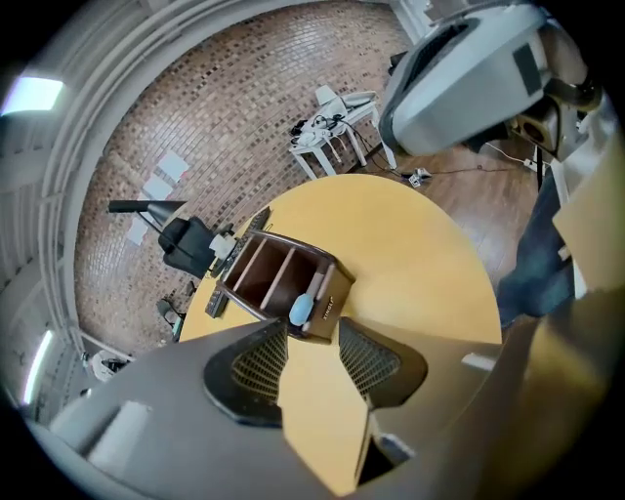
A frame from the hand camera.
The Euclidean distance from the knife at pixel (302,311) to point (428,292) measures 15 cm.
From the lens, the knife at pixel (302,311) is about 13 cm away.
The depth of point (438,285) is 14 cm.
Point (248,195) lies at roughly 154 cm from the camera.
Point (404,253) is at a depth of 19 cm.
